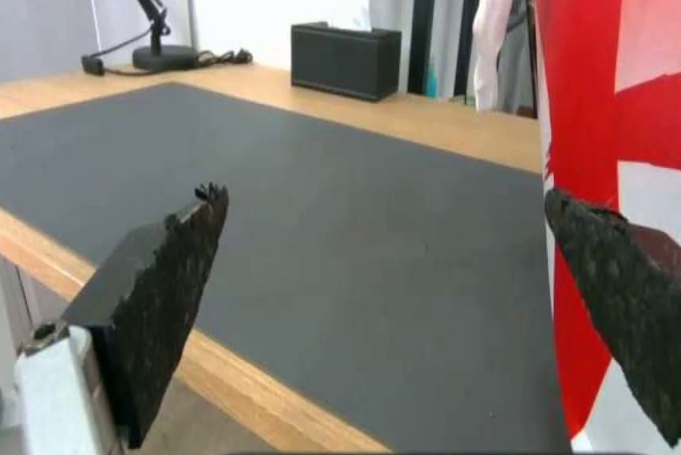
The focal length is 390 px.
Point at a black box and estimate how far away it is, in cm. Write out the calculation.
Location: (349, 62)
Edges: (291, 55), (398, 67)
Size in pixels = √((398 - 291)² + (67 - 55)²) = 108 px
True size ≈ 22.3 cm
Distance = focal length × true size / size in pixels = 390 × 22.3 / 108 = 80.5 cm
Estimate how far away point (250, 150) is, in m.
0.531
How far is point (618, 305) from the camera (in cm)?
9.6
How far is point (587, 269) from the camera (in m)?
0.107
